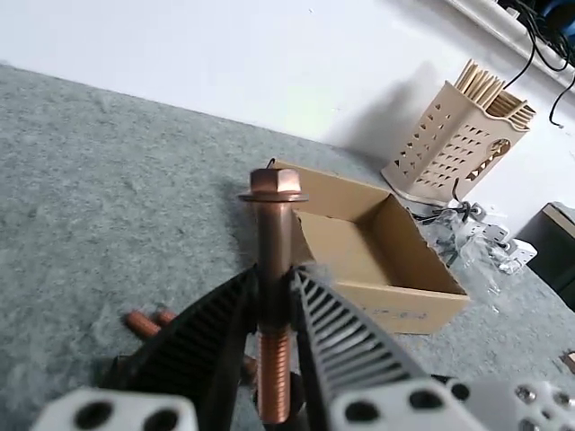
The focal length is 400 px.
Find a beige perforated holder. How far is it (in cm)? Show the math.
Location: (455, 140)
Opposite edges: (418, 200), (484, 109)
Size in pixels = sqrt((484 - 418)**2 + (200 - 109)**2) = 112 px
Physical size ~ 15.4 cm
Distance from the camera = focal length * physical size / size in pixels = 400 * 15.4 / 112 = 55.0 cm
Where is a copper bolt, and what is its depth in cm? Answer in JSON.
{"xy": [274, 286], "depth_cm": 11.4}
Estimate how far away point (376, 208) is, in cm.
45.1
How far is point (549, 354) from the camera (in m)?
0.437
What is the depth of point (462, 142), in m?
0.549
